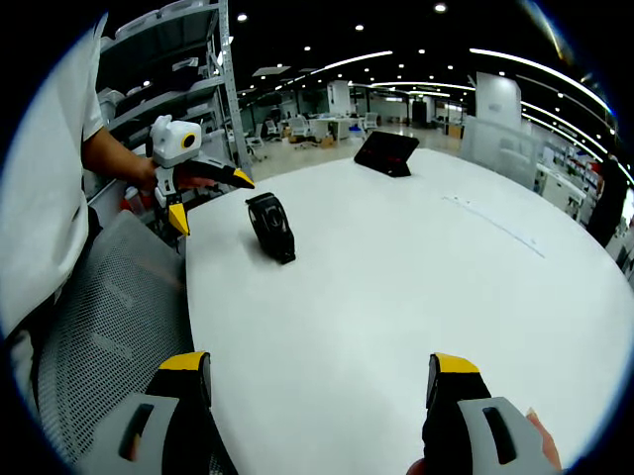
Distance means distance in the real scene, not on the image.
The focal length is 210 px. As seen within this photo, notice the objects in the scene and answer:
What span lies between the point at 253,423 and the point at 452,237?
1.220 ft

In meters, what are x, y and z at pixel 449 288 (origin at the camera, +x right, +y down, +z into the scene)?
(0.163, 0.048, 0.225)

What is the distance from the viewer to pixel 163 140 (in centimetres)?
21.4

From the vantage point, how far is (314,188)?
1.746ft

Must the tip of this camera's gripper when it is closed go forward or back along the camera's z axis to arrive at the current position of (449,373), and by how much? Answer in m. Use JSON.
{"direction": "back", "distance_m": 0.049}

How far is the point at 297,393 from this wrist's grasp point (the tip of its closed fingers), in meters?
0.077

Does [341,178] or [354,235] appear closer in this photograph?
[354,235]

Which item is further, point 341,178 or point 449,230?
point 341,178

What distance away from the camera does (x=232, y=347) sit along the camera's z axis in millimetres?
196

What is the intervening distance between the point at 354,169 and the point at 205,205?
0.481m

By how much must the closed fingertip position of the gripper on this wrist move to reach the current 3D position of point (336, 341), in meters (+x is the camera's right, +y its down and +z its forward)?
(0.012, 0.030, 0.070)

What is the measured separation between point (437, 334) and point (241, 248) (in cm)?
32.8

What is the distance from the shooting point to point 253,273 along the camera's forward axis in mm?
297

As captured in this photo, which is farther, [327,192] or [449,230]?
[327,192]

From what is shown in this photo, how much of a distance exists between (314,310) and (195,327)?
0.520 feet

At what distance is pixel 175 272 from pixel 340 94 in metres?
6.411

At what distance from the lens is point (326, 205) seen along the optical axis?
1.458 ft

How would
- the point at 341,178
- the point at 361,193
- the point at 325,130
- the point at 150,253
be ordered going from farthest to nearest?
the point at 325,130, the point at 341,178, the point at 361,193, the point at 150,253

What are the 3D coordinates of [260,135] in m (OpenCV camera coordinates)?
(-1.656, -3.205, 5.012)

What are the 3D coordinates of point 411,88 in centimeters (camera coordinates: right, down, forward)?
(285.1, -504.8, 459.8)

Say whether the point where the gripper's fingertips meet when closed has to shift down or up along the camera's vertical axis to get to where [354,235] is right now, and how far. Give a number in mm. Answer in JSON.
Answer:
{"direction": "up", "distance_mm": 88}

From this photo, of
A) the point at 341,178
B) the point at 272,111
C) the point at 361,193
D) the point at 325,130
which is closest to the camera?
the point at 361,193

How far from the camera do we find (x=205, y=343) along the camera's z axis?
0.664ft

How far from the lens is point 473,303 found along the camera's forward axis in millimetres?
201

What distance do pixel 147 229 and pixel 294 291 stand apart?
0.298m

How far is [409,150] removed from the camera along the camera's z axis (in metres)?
0.529

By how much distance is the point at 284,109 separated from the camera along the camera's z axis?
16.900 feet
